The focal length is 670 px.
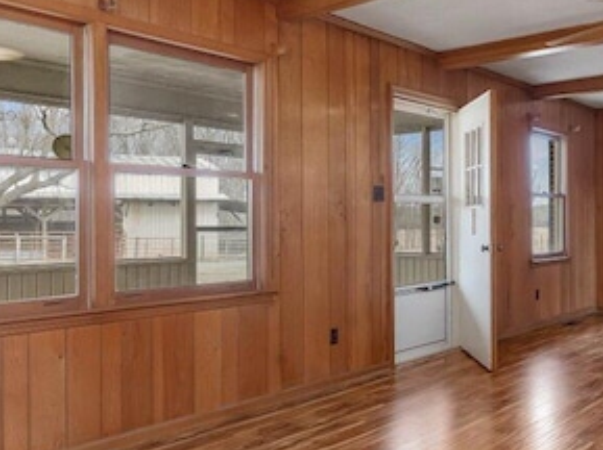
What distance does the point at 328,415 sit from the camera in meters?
3.94

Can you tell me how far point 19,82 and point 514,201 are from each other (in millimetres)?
4390

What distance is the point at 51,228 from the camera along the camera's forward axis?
3.56 meters

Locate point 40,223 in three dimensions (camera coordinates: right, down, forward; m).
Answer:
(-1.21, -0.01, 3.55)

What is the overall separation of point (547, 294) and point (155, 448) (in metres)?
4.55

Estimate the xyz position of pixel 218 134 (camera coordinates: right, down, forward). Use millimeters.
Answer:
(-464, -543, 4177)

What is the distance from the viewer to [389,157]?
4.99 metres

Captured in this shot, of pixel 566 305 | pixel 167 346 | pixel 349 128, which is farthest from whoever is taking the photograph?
pixel 566 305

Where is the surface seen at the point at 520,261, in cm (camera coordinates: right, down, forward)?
(218, 37, 632)

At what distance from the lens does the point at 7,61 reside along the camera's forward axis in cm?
347

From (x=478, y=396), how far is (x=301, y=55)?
2500 millimetres

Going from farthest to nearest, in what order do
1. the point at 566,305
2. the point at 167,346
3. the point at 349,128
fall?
the point at 566,305, the point at 349,128, the point at 167,346

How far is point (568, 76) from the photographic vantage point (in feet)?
19.9

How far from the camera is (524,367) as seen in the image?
4846mm

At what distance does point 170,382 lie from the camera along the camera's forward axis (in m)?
3.81

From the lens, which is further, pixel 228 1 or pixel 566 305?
pixel 566 305

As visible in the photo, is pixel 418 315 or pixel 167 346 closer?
pixel 167 346

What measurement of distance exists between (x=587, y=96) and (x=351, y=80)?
3.25 m

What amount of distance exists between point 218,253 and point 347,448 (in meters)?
1.46

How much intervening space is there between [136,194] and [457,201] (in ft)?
8.97

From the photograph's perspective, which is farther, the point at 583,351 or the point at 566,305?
the point at 566,305

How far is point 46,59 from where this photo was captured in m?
3.55

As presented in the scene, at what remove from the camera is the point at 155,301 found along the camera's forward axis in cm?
376
